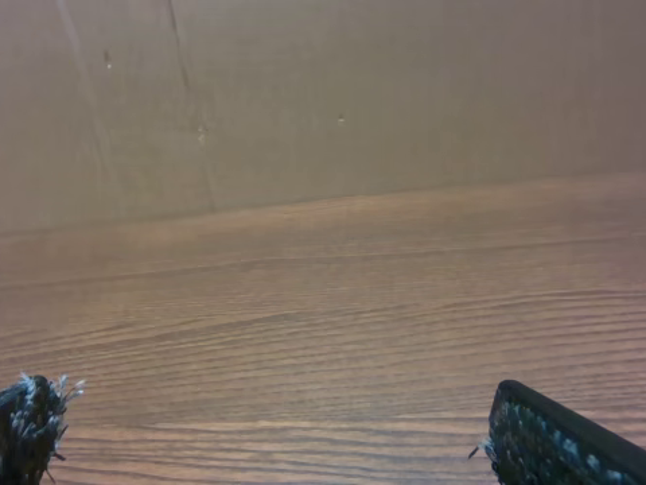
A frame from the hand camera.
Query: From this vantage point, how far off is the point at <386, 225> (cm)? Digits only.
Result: 54.2
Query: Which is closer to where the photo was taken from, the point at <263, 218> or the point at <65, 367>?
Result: point at <65, 367>
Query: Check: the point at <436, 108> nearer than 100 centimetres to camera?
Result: yes
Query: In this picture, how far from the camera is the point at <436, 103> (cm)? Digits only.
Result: 57.4
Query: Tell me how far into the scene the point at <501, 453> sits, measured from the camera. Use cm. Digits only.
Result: 9.5
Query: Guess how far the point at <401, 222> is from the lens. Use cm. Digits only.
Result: 54.6
